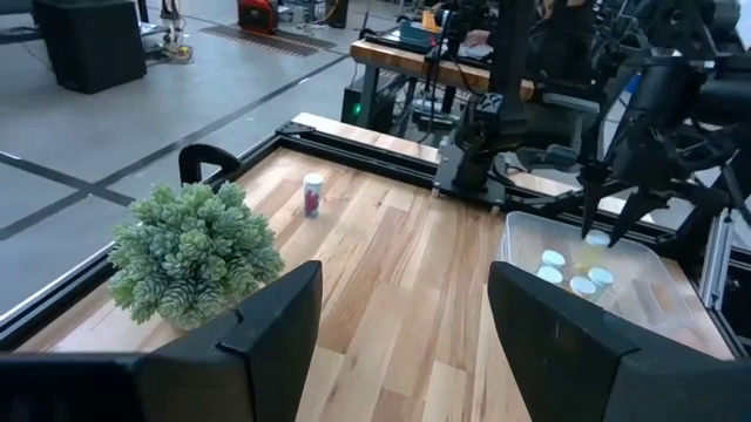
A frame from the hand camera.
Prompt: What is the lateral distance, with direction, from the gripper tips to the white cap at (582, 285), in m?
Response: right by 0.222

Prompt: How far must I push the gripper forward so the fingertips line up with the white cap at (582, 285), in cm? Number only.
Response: 28.1

